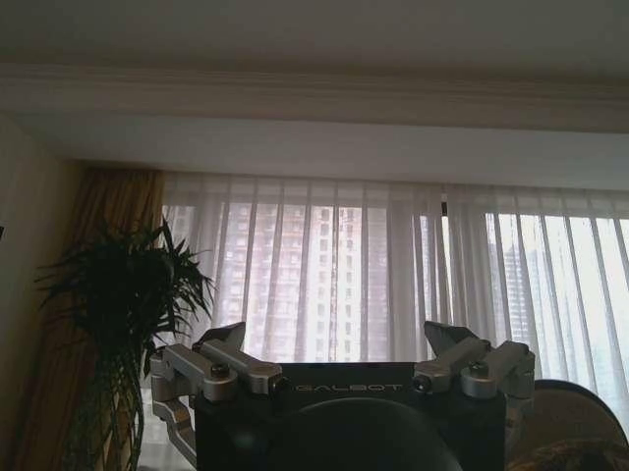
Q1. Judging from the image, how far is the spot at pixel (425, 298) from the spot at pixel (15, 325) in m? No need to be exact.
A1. 2.3

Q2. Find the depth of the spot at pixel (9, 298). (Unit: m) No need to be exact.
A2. 2.0

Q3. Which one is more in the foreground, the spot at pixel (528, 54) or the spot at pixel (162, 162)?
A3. spot at pixel (528, 54)

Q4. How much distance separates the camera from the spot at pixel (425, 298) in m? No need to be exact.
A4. 2.5

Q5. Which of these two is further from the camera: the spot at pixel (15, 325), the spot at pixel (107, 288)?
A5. spot at pixel (15, 325)

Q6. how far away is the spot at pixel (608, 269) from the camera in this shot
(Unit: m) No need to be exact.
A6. 2.5

